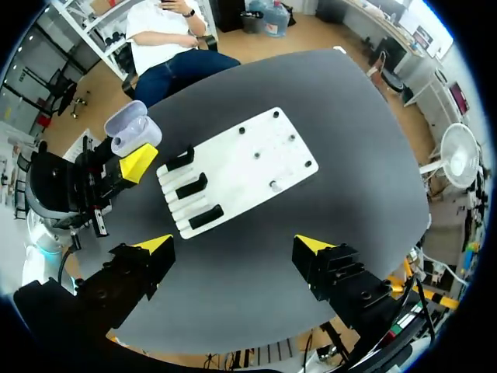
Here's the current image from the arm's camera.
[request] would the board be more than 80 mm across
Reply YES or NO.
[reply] YES
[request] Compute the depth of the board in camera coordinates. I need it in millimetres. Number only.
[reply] 311
